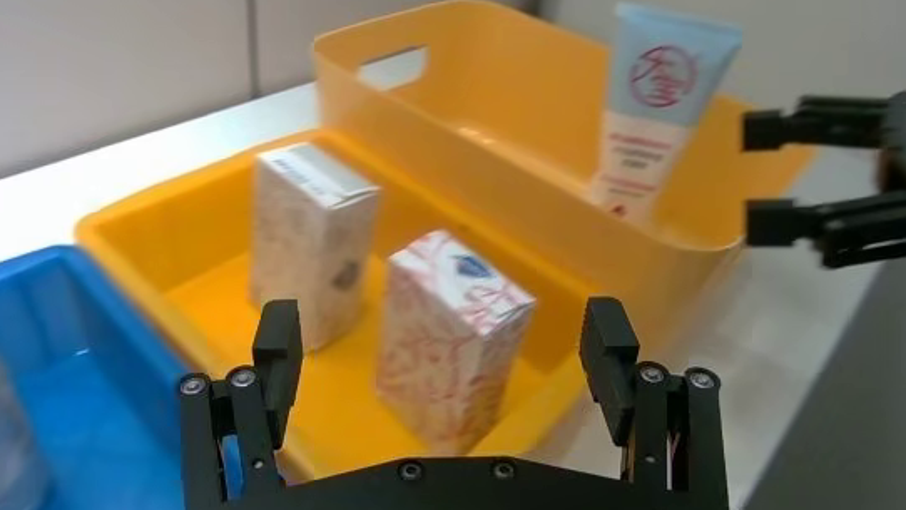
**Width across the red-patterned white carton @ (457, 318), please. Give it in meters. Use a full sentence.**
The real-world width of the red-patterned white carton @ (457, 318) is close to 0.065 meters.

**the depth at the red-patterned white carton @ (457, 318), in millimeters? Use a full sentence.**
The distance between the lens and the red-patterned white carton @ (457, 318) is 276 millimeters.

